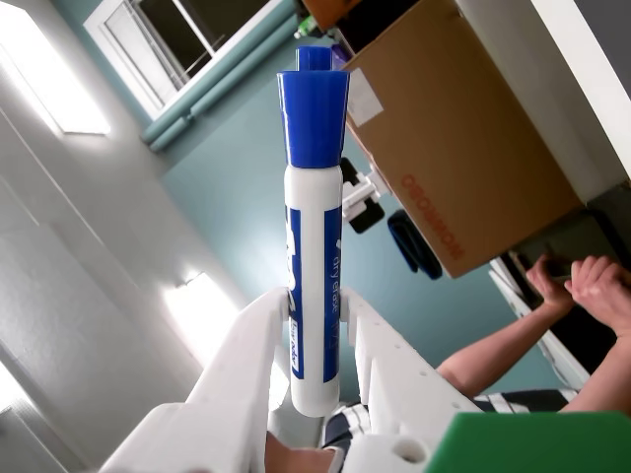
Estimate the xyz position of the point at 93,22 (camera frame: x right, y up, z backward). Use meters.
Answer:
(-2.129, 2.118, -3.262)

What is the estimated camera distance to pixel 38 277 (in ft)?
6.511

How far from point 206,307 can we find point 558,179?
281.1 cm

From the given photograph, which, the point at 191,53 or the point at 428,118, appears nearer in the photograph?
the point at 428,118

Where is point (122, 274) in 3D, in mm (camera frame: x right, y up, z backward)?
(-1348, -233, -2422)

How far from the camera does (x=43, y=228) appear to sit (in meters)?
2.130

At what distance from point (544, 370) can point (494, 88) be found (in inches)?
121.42

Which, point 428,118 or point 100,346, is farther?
point 100,346

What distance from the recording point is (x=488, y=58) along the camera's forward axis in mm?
509

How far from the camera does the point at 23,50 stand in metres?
2.612

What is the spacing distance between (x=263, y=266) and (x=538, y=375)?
8.476ft

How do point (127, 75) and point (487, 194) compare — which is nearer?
point (487, 194)

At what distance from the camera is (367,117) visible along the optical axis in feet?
1.835

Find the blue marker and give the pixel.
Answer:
(313, 245)

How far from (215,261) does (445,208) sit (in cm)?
301.9

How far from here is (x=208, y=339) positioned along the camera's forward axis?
2.787 meters

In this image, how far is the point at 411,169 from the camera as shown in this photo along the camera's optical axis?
1.874 ft

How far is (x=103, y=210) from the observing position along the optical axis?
2547 mm
